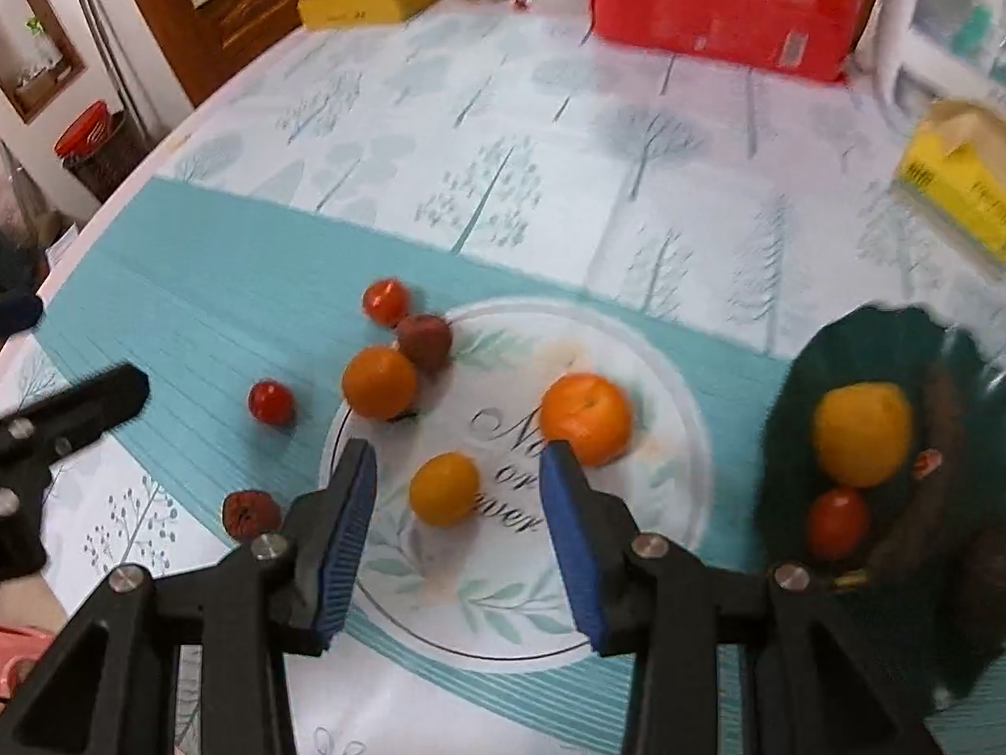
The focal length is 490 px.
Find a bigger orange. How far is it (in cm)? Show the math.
Location: (582, 407)
Endpoints: (548, 387), (626, 445)
Apparent span = √((626 − 548)² + (445 − 387)²) = 97 px
True span ≈ 4.5 cm
Depth = focal length × true span ÷ apparent span = 490 × 4.5 ÷ 97 = 22.7 cm
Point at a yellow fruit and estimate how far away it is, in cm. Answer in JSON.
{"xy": [860, 421], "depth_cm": 16.2}
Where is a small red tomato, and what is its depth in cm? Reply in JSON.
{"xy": [838, 516], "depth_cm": 16.1}
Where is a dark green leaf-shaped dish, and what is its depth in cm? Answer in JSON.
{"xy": [860, 355], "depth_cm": 20.9}
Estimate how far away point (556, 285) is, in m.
0.29
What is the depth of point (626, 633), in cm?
6.3
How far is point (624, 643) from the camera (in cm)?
6.4
